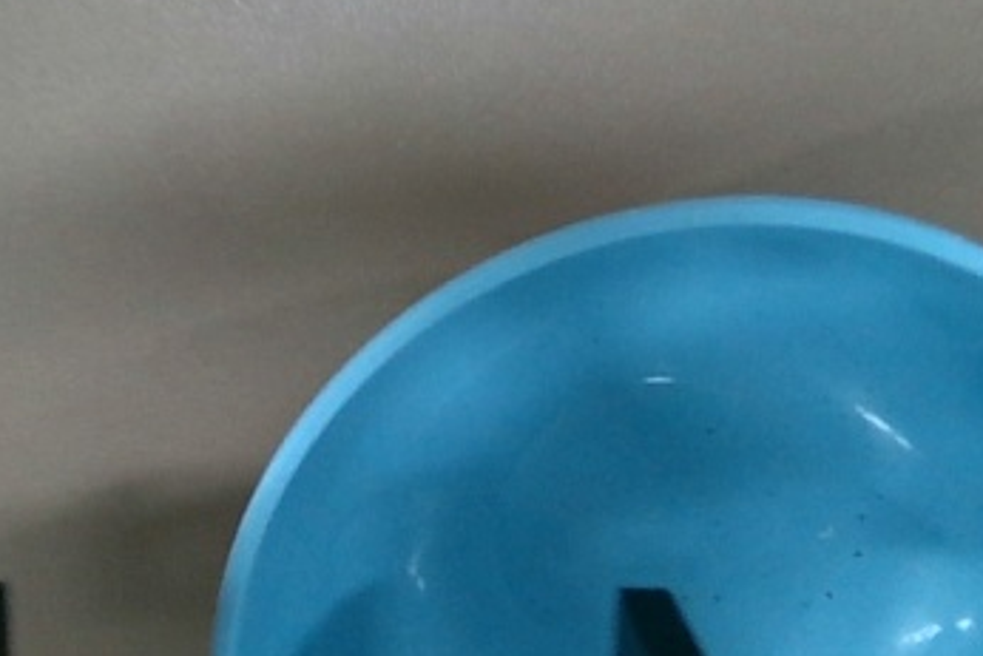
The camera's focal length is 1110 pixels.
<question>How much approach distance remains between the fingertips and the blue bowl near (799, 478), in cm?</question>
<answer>1.7 centimetres</answer>
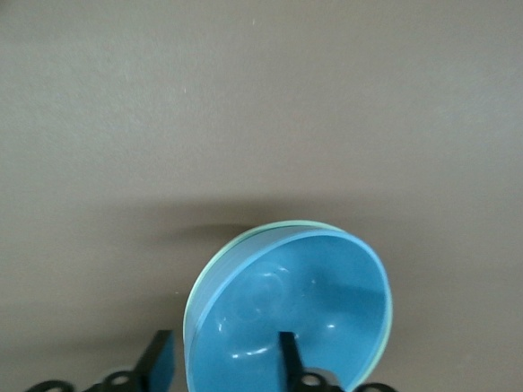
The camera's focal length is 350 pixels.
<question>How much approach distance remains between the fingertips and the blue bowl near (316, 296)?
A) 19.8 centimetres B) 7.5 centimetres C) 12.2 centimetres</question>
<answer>B) 7.5 centimetres</answer>
